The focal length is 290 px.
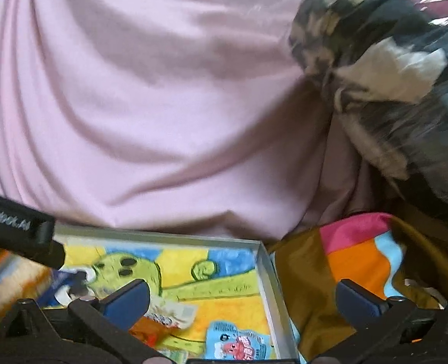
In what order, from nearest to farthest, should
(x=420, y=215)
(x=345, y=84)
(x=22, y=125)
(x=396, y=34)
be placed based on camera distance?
1. (x=396, y=34)
2. (x=345, y=84)
3. (x=420, y=215)
4. (x=22, y=125)

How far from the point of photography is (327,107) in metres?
0.496

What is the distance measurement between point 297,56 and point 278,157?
0.184m

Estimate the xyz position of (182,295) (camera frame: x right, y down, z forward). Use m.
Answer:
(-0.050, 0.133, 0.321)

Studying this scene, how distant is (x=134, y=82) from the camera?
0.435 meters

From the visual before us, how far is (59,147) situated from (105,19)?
0.745 feet

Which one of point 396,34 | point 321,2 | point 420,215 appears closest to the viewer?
point 396,34

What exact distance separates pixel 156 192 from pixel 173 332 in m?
0.230

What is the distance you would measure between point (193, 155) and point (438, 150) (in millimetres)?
321

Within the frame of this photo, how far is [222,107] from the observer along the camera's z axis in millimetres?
451

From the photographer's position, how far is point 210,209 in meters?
0.415

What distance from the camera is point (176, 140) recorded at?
0.425 m

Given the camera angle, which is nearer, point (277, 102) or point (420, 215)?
point (420, 215)

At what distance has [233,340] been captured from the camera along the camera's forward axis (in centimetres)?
23.1

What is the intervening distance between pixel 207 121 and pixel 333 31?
0.786 feet

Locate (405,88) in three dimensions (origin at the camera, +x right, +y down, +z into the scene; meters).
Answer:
(0.177, -0.098, 0.235)

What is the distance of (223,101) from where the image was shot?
45.5 cm

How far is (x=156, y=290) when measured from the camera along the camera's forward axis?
326 mm

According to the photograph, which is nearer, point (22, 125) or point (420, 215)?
point (420, 215)

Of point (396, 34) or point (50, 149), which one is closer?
point (396, 34)

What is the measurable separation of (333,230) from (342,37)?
0.694 ft

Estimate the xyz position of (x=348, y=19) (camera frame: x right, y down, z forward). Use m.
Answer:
(0.119, -0.167, 0.235)

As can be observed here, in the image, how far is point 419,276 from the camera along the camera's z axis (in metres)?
0.266
